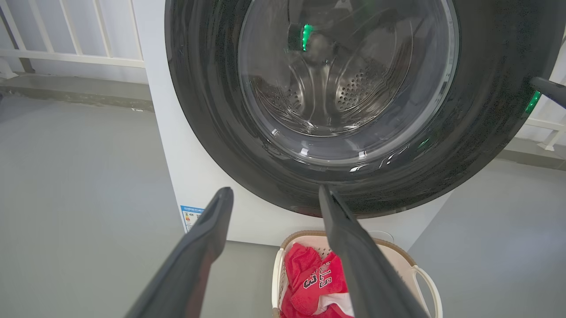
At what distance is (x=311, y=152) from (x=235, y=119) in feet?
0.480

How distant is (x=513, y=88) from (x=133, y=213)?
2.735 ft

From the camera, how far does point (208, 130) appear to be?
1.125 feet

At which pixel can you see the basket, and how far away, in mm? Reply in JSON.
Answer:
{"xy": [400, 253], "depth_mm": 439}

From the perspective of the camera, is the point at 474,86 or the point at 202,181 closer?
the point at 474,86

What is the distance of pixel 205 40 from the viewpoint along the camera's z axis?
0.923ft

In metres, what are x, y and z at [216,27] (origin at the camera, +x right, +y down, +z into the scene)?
(-0.086, -0.166, 0.277)

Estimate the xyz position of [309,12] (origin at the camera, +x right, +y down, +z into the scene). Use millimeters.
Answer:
(37, -194, 289)

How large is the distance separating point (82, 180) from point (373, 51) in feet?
2.911

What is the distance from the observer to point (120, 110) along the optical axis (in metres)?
1.027

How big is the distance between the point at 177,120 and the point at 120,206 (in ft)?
1.421

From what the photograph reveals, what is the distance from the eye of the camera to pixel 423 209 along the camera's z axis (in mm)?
444

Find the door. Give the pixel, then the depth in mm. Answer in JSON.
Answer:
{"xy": [478, 110], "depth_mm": 286}

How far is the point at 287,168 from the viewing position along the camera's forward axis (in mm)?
378

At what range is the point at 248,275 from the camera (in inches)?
19.44

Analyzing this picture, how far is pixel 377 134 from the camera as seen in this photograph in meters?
0.373

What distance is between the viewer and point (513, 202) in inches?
32.65

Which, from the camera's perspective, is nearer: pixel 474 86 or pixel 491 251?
pixel 474 86

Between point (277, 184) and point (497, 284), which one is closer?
point (277, 184)
